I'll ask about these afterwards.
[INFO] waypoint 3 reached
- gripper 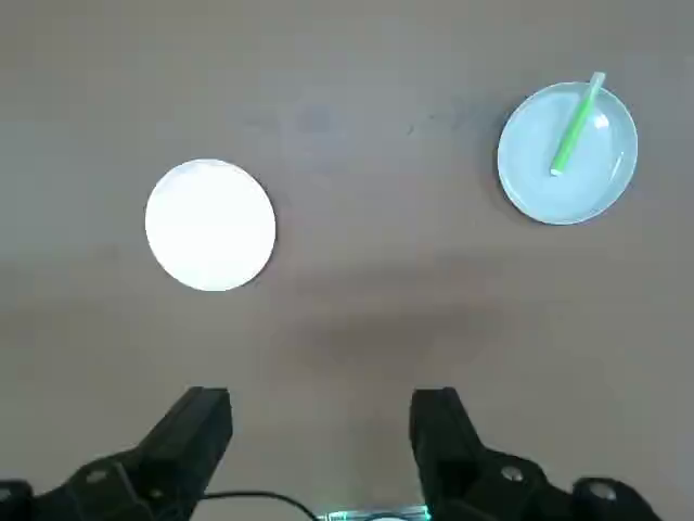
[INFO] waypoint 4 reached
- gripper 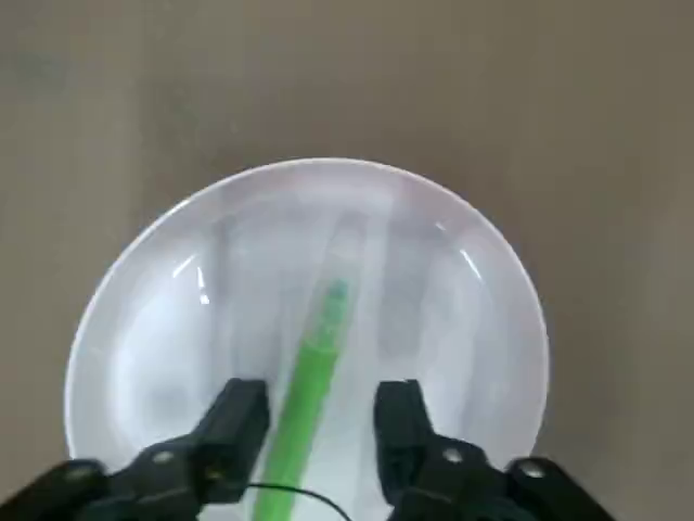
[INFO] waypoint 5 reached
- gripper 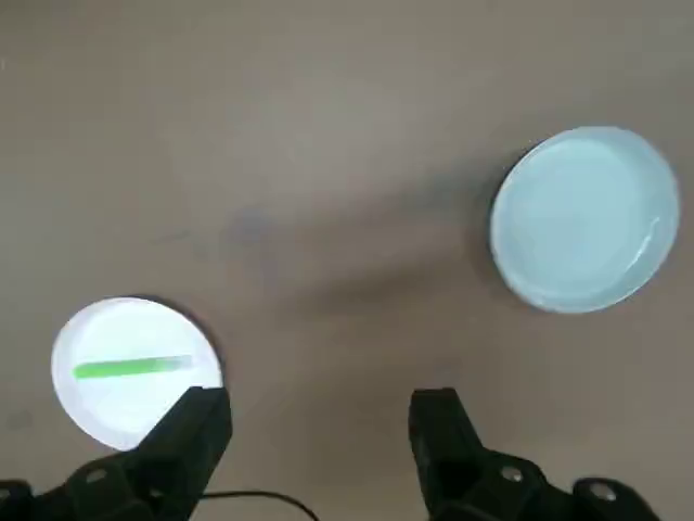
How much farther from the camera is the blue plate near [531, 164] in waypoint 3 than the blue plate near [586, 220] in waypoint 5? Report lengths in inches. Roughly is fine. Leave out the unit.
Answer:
6
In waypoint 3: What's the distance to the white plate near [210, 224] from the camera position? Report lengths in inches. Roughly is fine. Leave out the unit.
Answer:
24
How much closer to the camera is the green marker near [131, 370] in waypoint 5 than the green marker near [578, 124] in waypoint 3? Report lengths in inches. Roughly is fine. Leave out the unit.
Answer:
3
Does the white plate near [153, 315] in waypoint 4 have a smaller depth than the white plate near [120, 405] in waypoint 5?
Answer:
Yes
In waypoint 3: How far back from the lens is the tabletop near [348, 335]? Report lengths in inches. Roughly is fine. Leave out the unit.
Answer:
25
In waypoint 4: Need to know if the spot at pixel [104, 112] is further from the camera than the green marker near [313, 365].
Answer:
No
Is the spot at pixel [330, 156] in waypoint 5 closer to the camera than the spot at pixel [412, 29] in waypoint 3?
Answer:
Yes
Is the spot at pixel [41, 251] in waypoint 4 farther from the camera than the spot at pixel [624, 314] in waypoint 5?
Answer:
No
